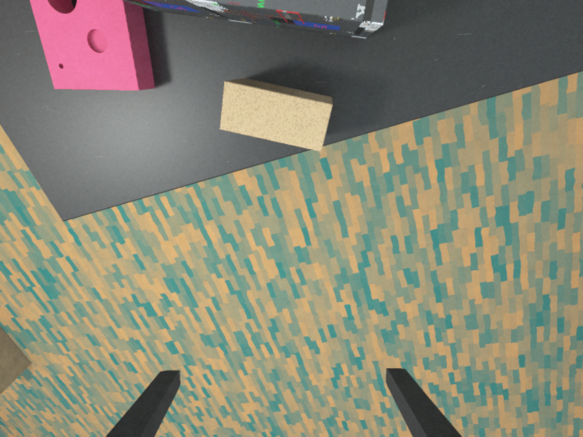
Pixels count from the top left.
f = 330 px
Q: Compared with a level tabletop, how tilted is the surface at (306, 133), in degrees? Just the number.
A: 0
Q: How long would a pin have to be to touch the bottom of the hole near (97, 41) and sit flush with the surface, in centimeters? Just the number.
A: 0.6
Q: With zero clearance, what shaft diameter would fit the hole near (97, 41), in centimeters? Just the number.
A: 2.3
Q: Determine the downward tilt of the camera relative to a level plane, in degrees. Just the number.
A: 64
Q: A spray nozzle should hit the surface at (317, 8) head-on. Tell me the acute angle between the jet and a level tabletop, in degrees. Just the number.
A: 90
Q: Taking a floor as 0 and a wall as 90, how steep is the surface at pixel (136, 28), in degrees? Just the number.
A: 90
